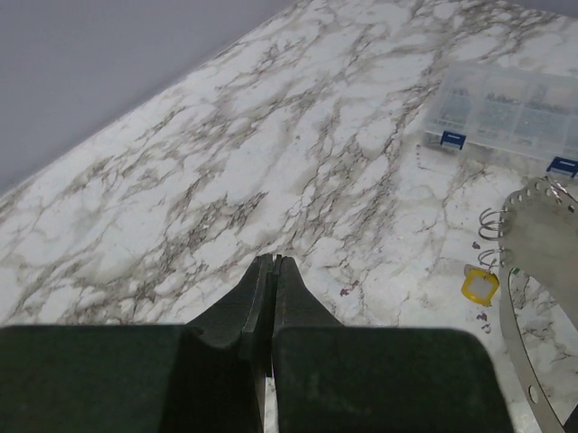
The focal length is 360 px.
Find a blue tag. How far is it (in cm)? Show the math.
Pixel: (454, 140)
Endpoints: (442, 137), (464, 142)
Span in the image = sqrt((464 - 442)^2 + (142 - 137)^2) = 23 px
True span: about 2.6 cm
Distance from the camera = focal length * true span / span in the image = 360 * 2.6 / 23 = 40.7 cm
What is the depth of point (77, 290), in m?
0.438
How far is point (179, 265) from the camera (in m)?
0.433
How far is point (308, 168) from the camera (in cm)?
48.2
